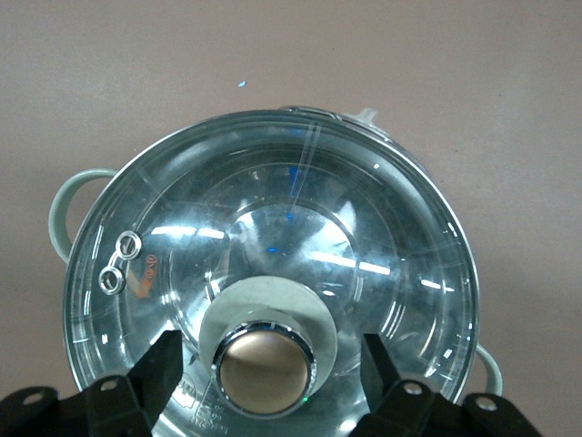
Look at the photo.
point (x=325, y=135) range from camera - 193 mm.
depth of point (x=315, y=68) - 319 mm.
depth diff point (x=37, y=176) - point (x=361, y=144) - 143 mm.
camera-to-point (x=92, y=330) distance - 206 mm.
